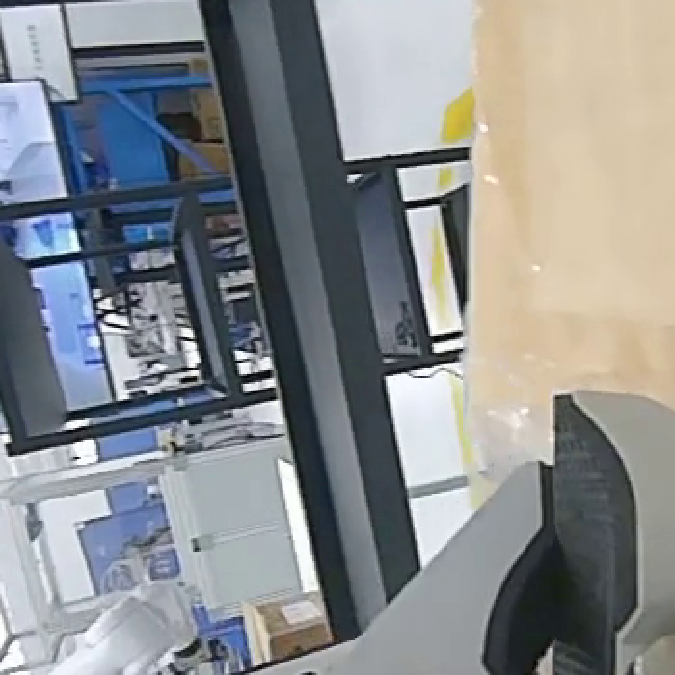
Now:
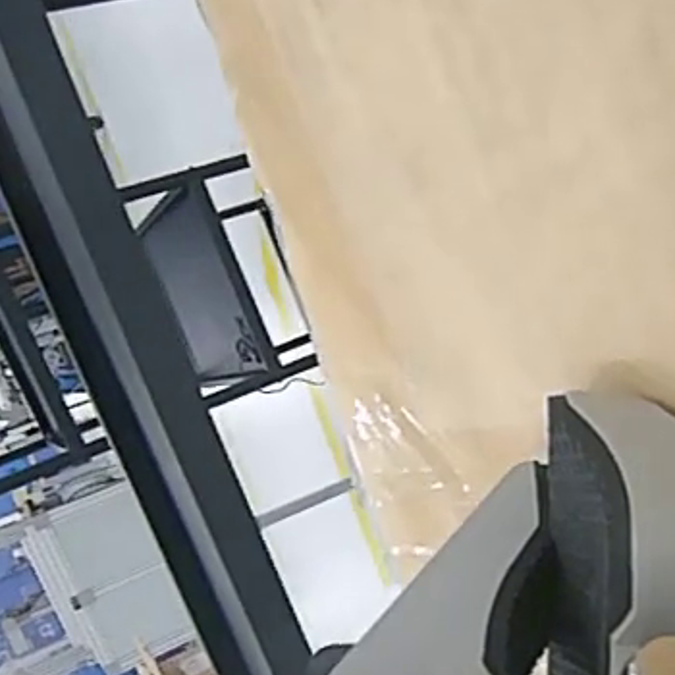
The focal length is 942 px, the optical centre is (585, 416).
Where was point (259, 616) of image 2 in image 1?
[388, 573]
